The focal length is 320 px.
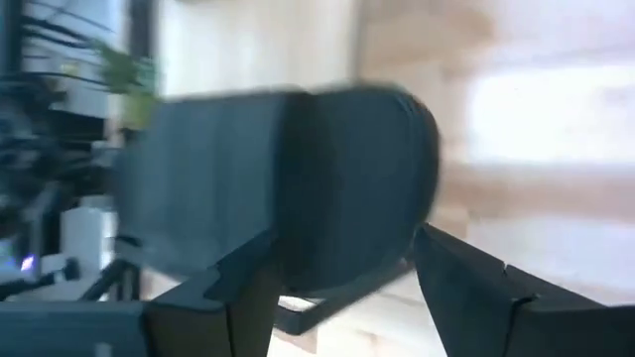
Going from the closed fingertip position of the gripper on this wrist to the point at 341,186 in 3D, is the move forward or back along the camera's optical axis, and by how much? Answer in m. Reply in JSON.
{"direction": "forward", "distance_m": 0.027}

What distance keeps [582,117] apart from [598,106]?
0.035 ft

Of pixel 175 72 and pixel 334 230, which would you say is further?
pixel 175 72

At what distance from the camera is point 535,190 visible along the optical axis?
0.241 m

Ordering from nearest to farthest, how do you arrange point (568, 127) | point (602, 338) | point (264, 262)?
point (602, 338) < point (264, 262) < point (568, 127)

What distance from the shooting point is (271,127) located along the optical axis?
13.5cm

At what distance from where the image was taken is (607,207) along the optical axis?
217 mm

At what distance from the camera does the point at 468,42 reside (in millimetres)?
272

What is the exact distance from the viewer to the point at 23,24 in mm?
816

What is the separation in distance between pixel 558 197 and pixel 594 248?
40mm

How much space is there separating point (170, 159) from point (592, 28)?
294 mm

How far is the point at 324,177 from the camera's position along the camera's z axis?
13.9 centimetres

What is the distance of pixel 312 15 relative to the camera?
0.373m

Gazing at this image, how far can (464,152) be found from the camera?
27.2 centimetres

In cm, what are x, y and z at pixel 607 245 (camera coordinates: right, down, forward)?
(19.7, 4.4, 21.7)

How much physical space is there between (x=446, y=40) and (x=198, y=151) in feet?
0.782

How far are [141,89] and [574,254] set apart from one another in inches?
21.27

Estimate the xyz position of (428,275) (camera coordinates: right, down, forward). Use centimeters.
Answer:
(3.2, 2.7, 9.2)

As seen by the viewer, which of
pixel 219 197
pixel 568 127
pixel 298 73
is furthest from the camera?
pixel 298 73

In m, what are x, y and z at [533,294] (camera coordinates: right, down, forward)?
(0.041, 0.022, 0.061)

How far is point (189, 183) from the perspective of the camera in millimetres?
164

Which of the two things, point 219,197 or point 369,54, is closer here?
point 219,197

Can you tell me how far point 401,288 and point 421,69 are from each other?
8.02 inches

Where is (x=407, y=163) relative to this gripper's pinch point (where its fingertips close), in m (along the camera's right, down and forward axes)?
(0.023, -0.025, 0.013)

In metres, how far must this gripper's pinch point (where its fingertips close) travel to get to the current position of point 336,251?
0.030

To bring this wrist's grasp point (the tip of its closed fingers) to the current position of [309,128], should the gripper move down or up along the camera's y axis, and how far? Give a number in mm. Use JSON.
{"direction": "up", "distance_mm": 41}

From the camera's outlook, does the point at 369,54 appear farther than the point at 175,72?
No
